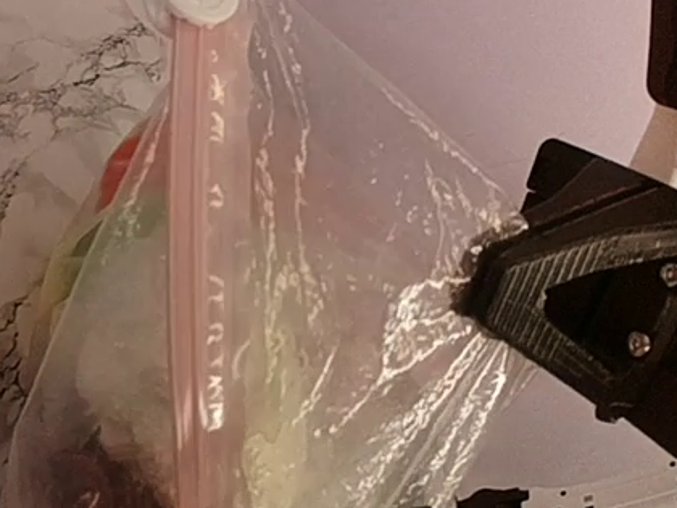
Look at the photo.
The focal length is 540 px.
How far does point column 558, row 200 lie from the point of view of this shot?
The depth is 12.7 centimetres.

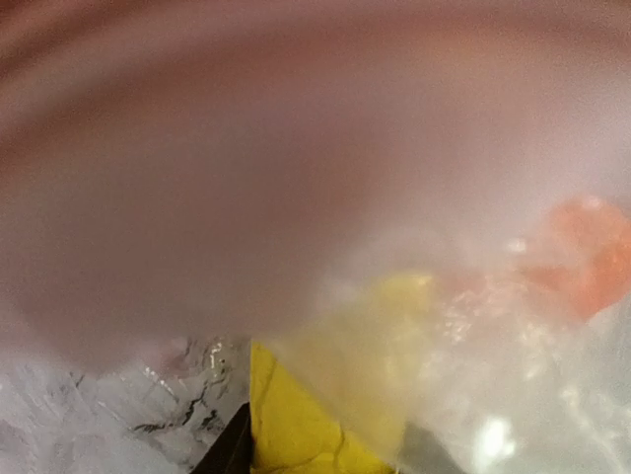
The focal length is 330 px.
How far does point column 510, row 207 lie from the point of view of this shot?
The depth is 15.2 centimetres.

